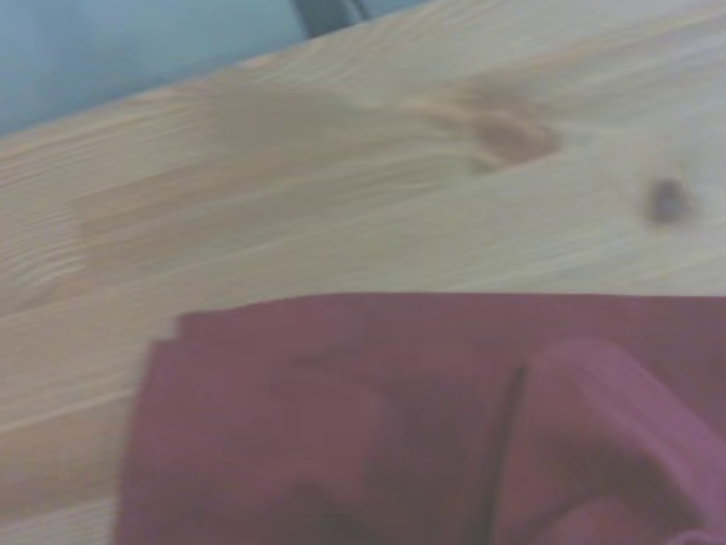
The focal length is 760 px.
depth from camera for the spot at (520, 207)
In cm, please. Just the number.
29.3
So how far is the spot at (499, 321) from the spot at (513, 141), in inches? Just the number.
2.9
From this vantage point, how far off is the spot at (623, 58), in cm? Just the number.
31.4
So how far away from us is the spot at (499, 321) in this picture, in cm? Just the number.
28.1
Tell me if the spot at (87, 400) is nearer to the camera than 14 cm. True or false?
False.
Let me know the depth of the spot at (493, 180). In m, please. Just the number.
0.299
